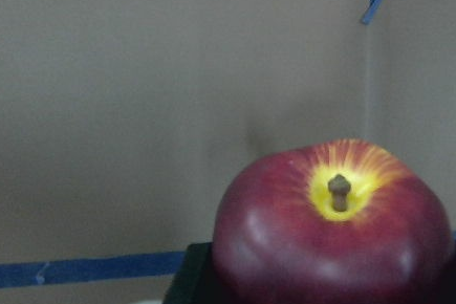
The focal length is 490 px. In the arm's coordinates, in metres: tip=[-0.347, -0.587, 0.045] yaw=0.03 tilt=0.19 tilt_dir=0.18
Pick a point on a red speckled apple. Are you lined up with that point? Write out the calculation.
Red speckled apple: pixel (332, 239)
Where the gripper would land: (329, 261)
Error right in the picture ≈ -0.005 m
Error up in the picture ≈ 0.019 m
Picture right, in the arm's axes = (cos(yaw), sin(yaw)) = (cos(0.03), sin(0.03)) = (1.000, 0.030)
Picture up, in the arm's axes = (-sin(yaw), cos(yaw)) = (-0.030, 1.000)
Move = error right · picture right + error up · picture up = -0.005 · (1.000, 0.030) + 0.019 · (-0.030, 1.000) = (-0.006, 0.019) m
Goal = tip + move = (-0.347, -0.587) + (-0.006, 0.019) = (-0.353, -0.568) m
Length of the move = √((-0.006)² + 0.019²) = 0.01992 m
Lined up (within 0.02 m)? 0.01992 < 0.02, so yes
